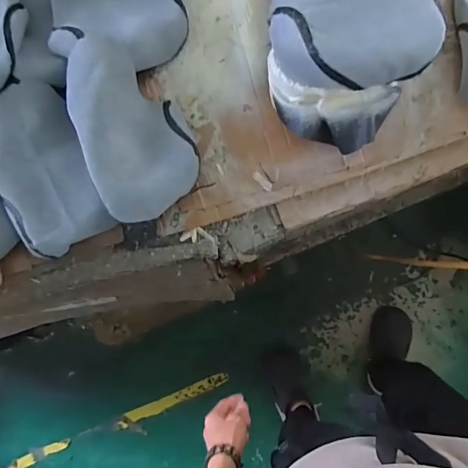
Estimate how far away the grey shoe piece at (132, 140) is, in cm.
66.2
